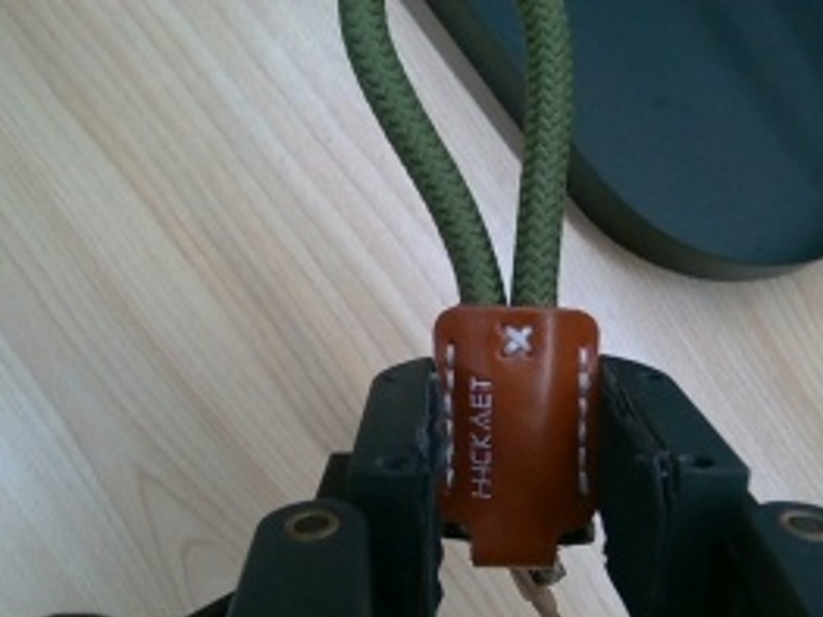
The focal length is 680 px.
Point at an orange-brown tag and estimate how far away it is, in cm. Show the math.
Position in the image: (517, 352)
Edge pixels: (516, 308), (516, 565)
Size in the image = 565 − 308 = 257 px
Real size ≈ 3.6 cm
Depth = focal length × real size / size in the image = 680 × 3.6 / 257 = 9.5 cm
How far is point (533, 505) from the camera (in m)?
0.096
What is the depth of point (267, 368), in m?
0.242
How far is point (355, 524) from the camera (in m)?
0.071
